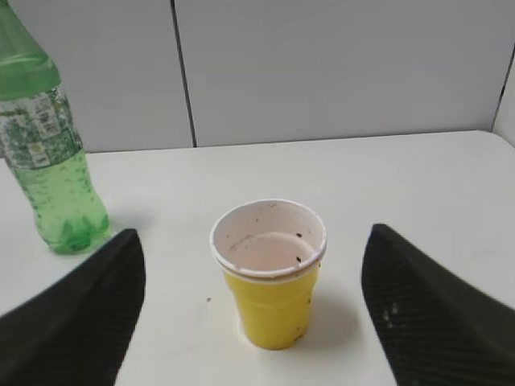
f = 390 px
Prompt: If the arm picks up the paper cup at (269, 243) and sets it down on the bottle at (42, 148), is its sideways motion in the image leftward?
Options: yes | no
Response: yes

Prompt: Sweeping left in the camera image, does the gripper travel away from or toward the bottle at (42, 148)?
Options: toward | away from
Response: toward

